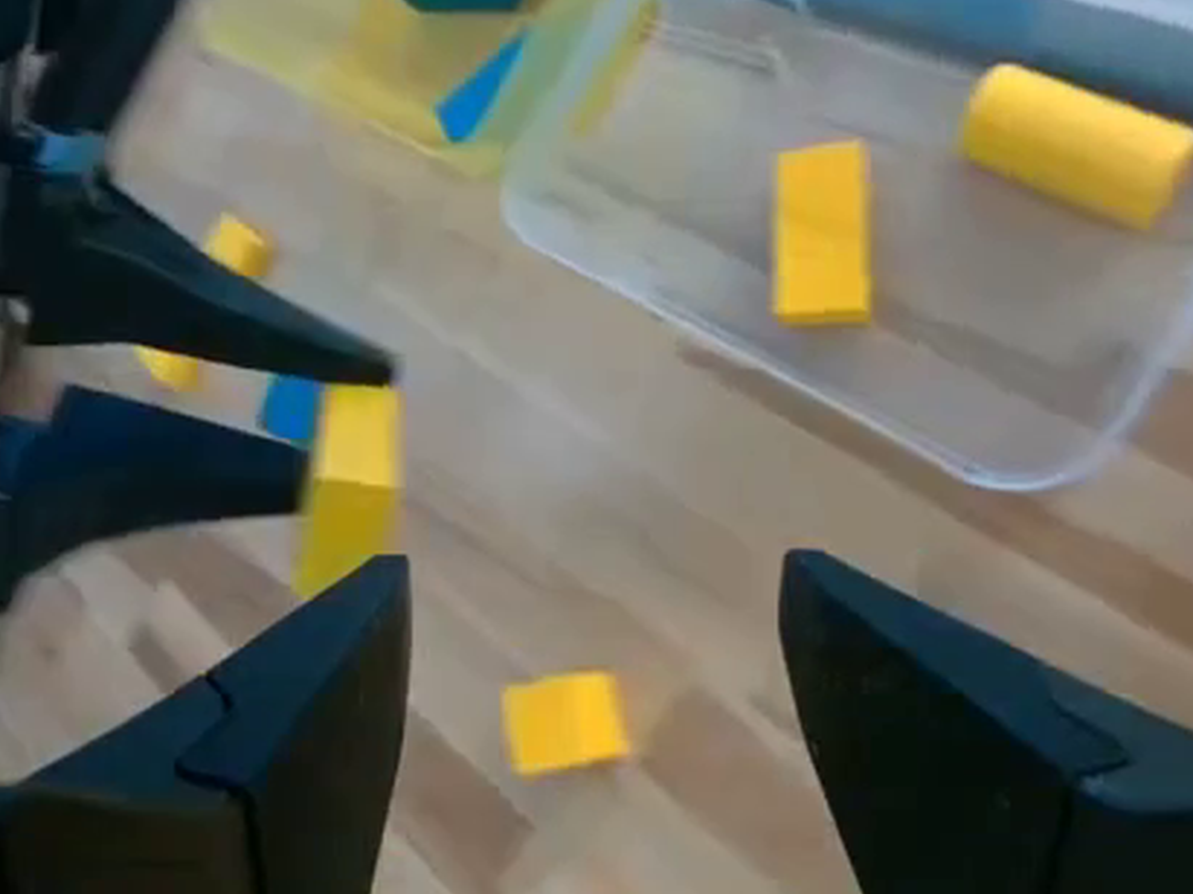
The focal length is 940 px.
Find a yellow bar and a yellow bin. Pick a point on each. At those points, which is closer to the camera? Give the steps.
Yellow bar: at (1052, 134), depth ≈ 28.3 cm
Yellow bin: at (303, 18), depth ≈ 51.9 cm
Comparison: 28.3 < 51.9
Answer: yellow bar
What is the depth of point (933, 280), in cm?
32.3
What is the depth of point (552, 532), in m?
0.378
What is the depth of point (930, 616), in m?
0.086
